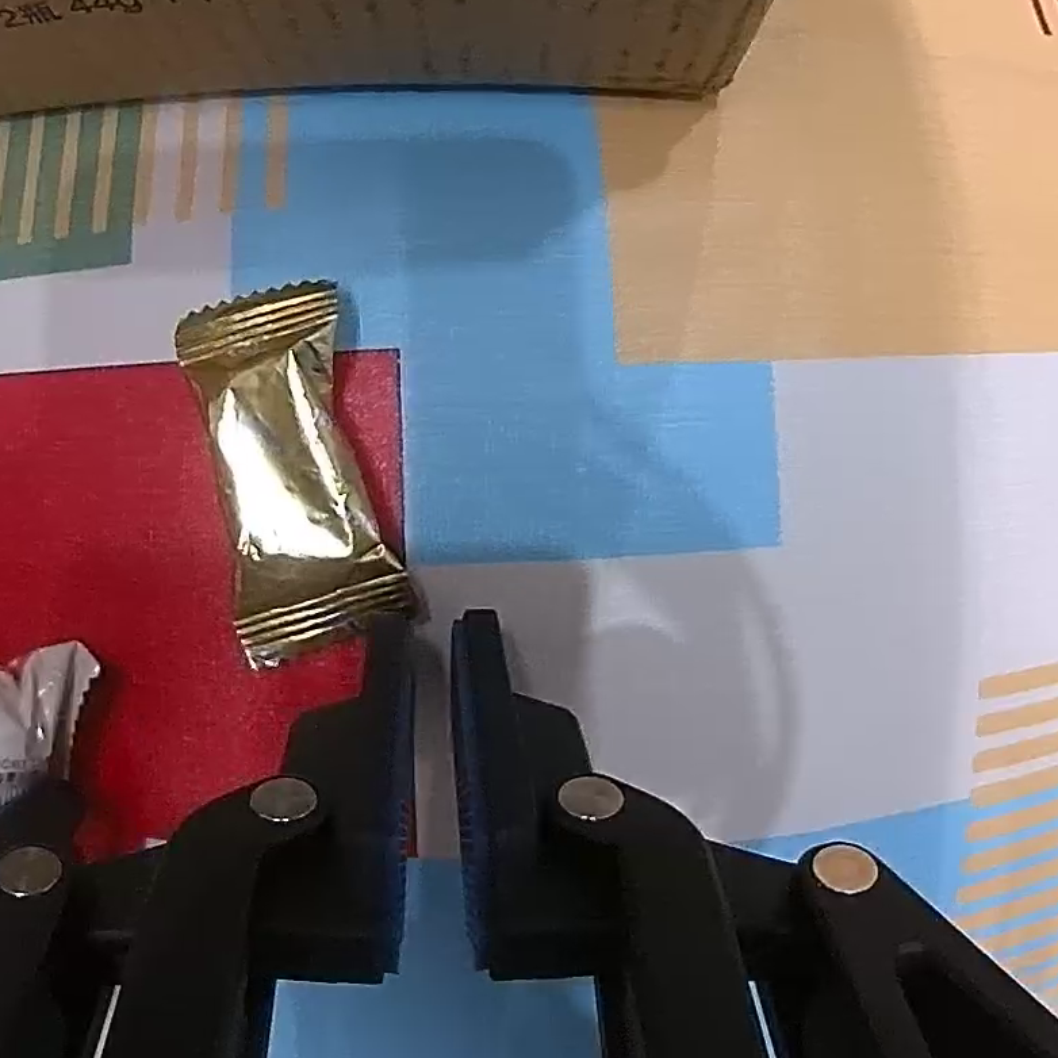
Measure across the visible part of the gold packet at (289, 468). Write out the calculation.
Real span: about 5.6 cm
Endpoints: (246, 296), (332, 639)
Apparent span = sqrt((332 - 246)^2 + (639 - 296)^2) = 354 px
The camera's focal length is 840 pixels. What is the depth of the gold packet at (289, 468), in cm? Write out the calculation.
Distance = focal length * real span / apparent span = 840 * 5.6 / 354 = 13.3 cm
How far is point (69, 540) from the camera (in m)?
0.136
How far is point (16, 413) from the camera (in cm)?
14.0
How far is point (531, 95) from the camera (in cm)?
13.7
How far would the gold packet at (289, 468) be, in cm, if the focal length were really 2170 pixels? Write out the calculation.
Distance = focal length * real span / apparent span = 2170 * 5.6 / 354 = 34.3 cm
